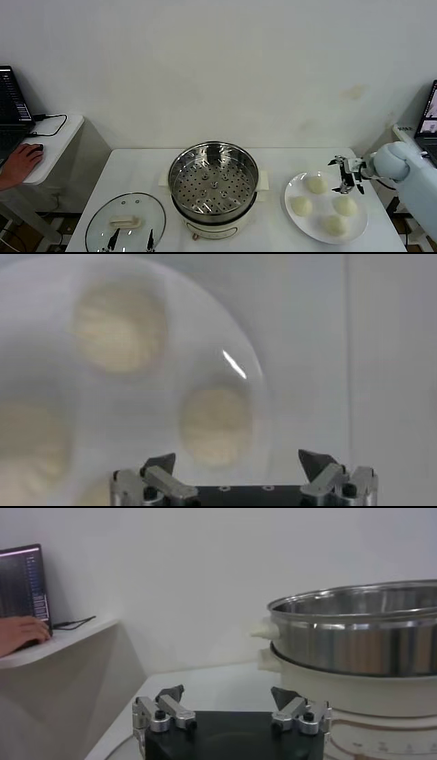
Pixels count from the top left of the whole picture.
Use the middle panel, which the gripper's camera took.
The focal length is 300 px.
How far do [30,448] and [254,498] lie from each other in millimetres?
209

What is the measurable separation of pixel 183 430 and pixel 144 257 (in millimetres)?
188

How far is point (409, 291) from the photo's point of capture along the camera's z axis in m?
0.389

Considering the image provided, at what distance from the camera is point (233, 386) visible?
35.9 cm

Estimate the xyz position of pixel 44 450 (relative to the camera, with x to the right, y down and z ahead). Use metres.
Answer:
(-0.152, 0.061, 0.264)

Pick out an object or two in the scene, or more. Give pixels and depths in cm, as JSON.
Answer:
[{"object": "buns", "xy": [215, 426], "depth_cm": 34.7}]

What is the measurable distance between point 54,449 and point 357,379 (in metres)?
0.399

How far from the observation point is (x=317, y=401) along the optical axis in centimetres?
43.4

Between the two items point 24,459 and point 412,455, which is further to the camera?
point 412,455

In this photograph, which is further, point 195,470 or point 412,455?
point 412,455

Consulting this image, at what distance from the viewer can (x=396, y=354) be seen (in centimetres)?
39.9

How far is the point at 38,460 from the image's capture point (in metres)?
0.261

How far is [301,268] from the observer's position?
43.8cm

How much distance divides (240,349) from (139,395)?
0.432 ft

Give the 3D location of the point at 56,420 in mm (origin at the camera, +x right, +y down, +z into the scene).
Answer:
(-144, 36, 271)

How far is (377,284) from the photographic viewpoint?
425mm

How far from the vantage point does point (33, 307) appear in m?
0.267
